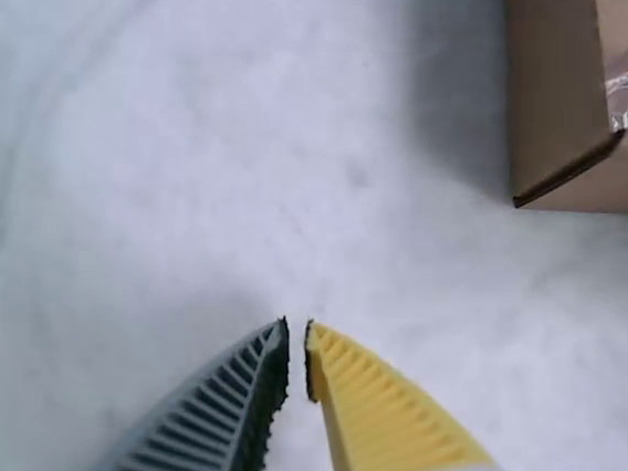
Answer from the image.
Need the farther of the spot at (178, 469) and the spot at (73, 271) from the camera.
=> The spot at (73, 271)
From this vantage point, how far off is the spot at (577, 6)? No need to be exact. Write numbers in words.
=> Five inches
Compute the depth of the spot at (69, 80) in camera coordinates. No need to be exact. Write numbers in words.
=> Six inches
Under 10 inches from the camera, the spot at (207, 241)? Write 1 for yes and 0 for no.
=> 1
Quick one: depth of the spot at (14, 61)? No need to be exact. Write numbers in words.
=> Six inches
